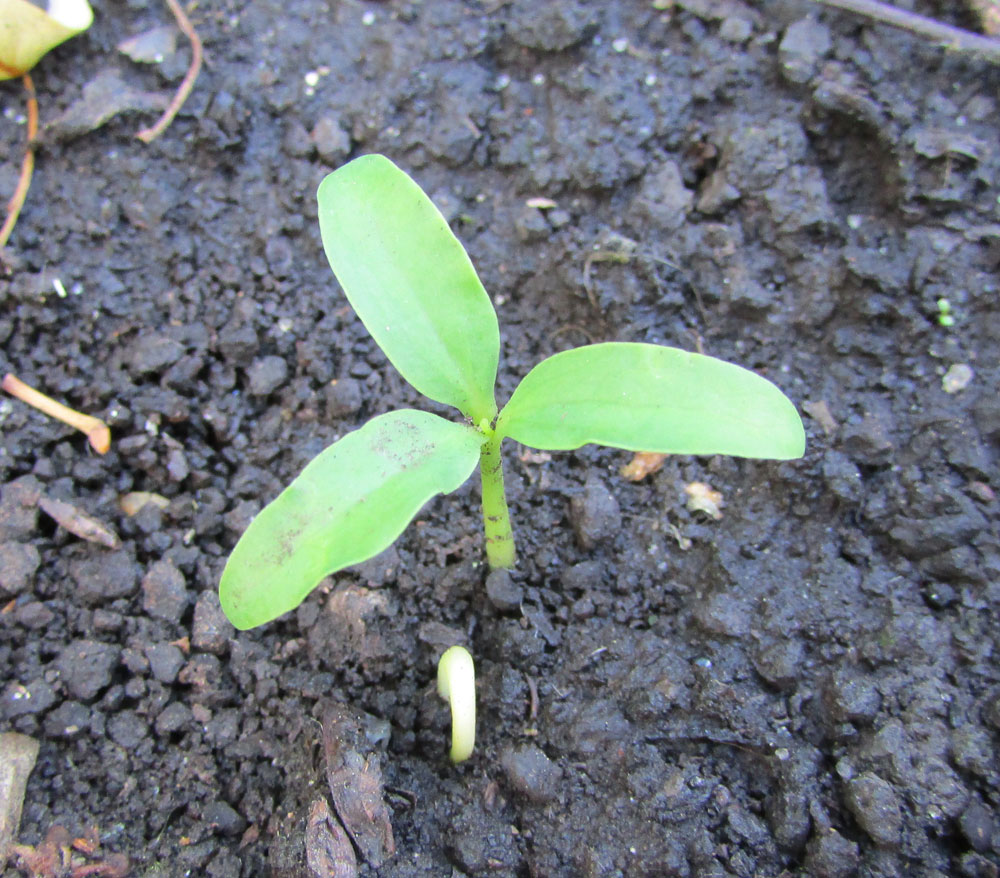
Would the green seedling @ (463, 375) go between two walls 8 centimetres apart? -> Yes.
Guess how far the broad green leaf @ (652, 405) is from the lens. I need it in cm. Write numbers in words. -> Ten centimetres.
